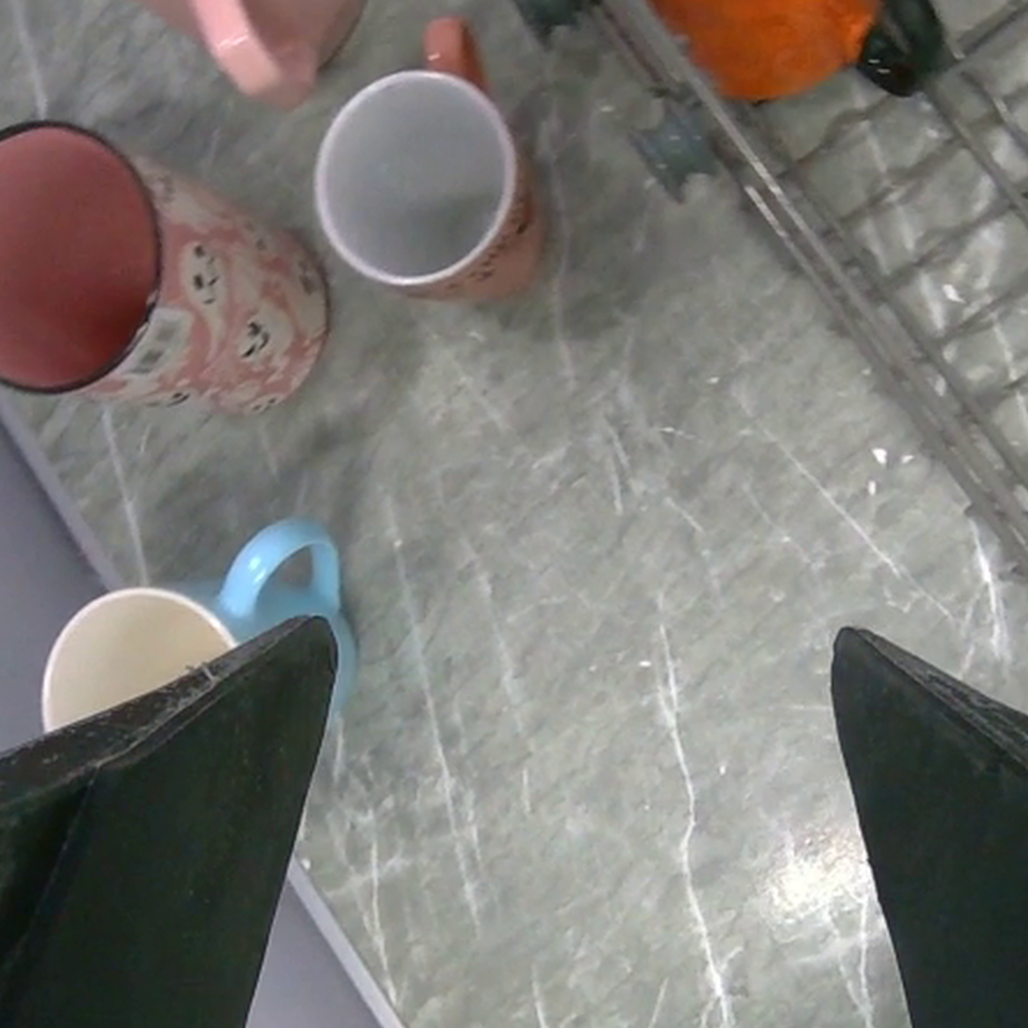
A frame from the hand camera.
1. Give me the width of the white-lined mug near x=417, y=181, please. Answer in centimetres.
7.0
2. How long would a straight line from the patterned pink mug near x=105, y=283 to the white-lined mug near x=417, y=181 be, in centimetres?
13.4
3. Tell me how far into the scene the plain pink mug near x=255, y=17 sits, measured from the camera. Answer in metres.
0.303
